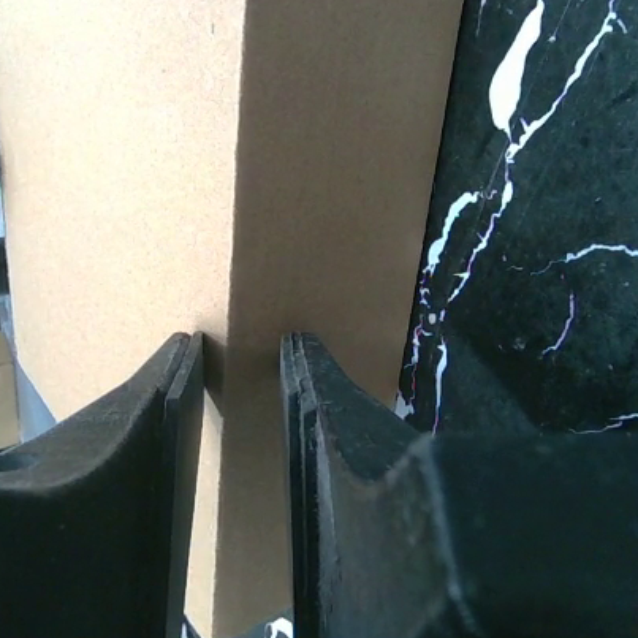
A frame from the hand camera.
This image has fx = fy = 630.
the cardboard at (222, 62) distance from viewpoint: 4.8 inches
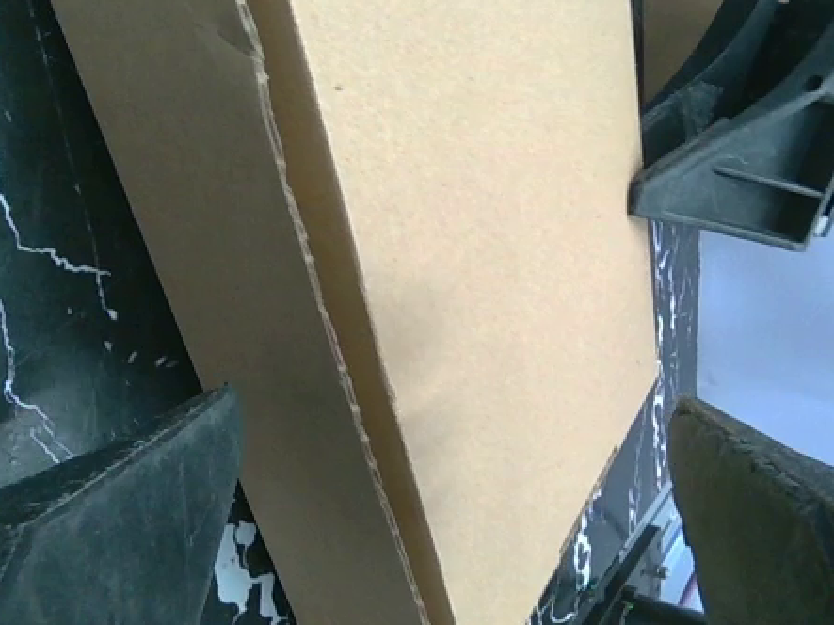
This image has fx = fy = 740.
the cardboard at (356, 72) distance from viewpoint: 5.3 inches
